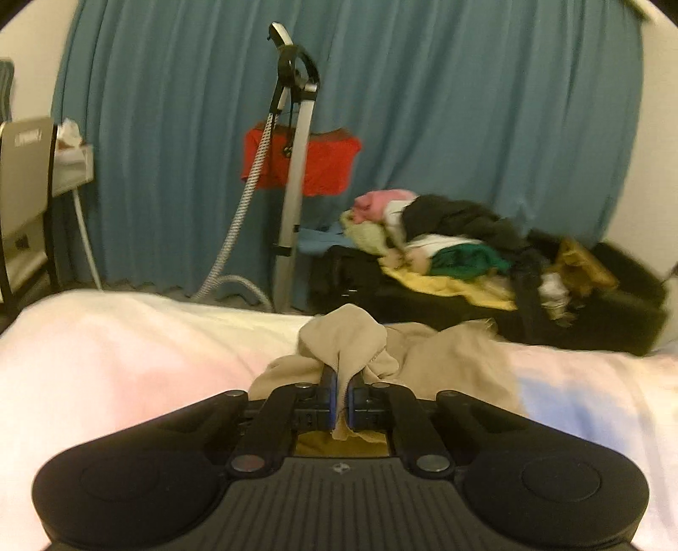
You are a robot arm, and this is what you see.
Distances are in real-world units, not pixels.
pixel (400,93) to pixel (600,227) straight line - 122 cm.
depth order pixel (400,93) vs pixel (600,227) - farther - Pixel (600,227).
Euclidean distance pixel (393,62) to pixel (489,64) - 41 cm.
3D dist pixel (467,303) to pixel (420,68) - 91 cm.
camera depth of pixel (508,129) - 108 cm.
pixel (467,303) depth value - 85 cm.
pixel (420,68) z-depth - 98 cm.
